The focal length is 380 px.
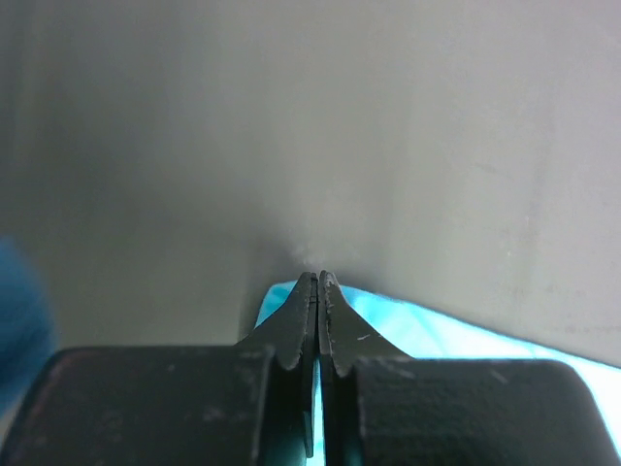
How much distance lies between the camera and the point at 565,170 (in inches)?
9.33

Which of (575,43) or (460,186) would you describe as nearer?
(460,186)

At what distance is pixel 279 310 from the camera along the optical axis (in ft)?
0.338

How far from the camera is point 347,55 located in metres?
0.165

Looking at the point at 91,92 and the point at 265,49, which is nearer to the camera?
the point at 91,92

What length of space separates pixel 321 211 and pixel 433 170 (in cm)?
6.6

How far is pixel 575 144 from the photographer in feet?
0.784

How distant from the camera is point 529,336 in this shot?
0.788 ft

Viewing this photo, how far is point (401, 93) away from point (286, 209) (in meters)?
0.079

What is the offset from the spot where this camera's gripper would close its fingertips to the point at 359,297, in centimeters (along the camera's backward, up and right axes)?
(-3.1, -1.1, 2.0)

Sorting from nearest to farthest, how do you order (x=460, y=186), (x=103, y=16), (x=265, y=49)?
(x=103, y=16)
(x=265, y=49)
(x=460, y=186)

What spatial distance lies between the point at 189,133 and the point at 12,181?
0.190 ft

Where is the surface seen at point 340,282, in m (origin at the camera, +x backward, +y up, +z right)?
(-0.176, -0.023, 0.011)

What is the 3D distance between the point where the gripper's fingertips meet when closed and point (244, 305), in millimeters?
33

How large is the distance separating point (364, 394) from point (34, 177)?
13.5cm

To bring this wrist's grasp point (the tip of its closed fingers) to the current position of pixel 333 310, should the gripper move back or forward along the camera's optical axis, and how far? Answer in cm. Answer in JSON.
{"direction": "back", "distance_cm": 4.7}

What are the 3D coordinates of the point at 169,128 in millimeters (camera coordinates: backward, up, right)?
(-138, 38, -53)

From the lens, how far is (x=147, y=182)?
13.7cm

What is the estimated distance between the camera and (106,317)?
0.445 ft

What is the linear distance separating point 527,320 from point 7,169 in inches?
10.67

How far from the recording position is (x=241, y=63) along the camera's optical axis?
0.480 feet

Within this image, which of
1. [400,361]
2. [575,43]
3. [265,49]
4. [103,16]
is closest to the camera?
[400,361]

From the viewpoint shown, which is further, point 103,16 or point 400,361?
point 103,16

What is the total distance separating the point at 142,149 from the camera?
135 millimetres

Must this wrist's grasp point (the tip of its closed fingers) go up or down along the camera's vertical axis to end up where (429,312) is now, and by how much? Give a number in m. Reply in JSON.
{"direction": "down", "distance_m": 0.023}

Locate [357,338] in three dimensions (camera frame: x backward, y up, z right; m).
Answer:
(-0.084, -0.023, 0.009)

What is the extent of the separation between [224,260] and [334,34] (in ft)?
0.349
